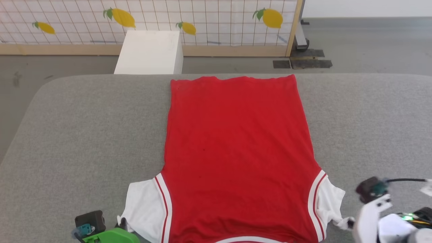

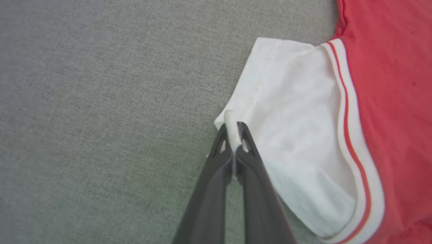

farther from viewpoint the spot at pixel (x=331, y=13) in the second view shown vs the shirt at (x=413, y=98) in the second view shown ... The spot at pixel (x=331, y=13) in the second view shown.
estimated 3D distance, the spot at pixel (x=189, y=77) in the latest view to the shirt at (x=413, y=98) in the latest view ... 19.3 cm.
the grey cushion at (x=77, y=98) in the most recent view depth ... 13.8 cm.
